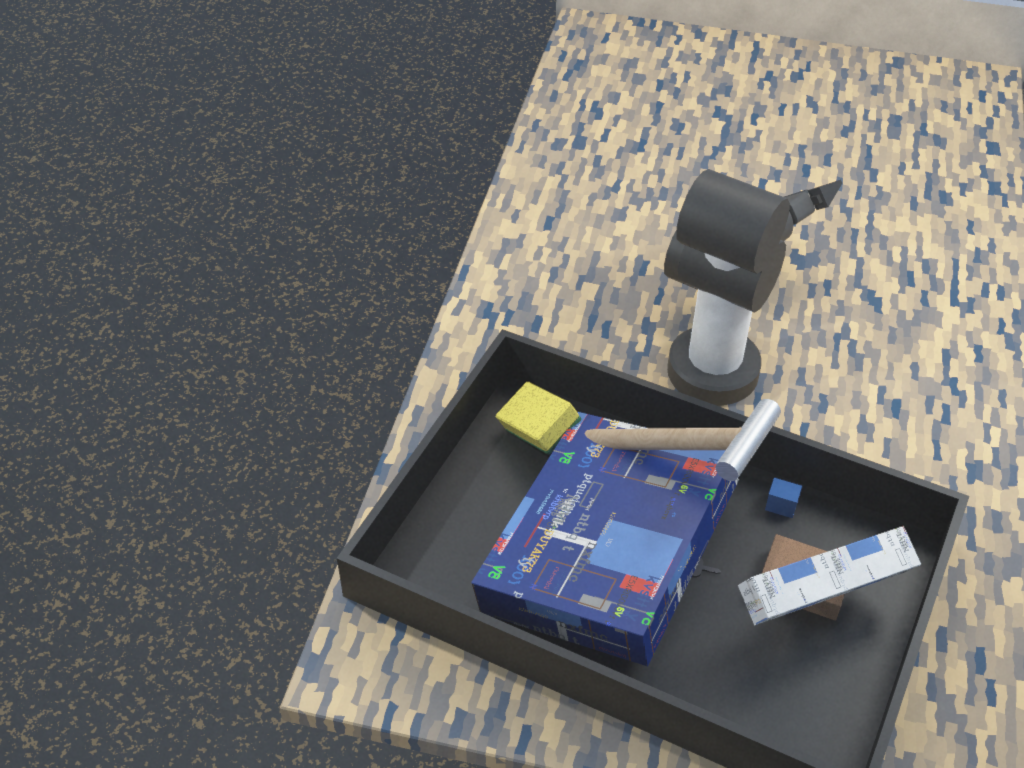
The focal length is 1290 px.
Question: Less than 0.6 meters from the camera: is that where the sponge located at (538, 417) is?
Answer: no

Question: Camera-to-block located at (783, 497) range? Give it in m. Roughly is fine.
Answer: 1.5 meters

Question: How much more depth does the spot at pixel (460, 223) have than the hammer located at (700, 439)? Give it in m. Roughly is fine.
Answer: 1.8 meters

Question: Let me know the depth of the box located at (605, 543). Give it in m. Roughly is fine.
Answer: 1.4 meters

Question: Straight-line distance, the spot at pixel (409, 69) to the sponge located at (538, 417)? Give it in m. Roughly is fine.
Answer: 2.4 meters

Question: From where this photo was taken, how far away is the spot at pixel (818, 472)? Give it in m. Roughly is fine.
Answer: 1.5 meters

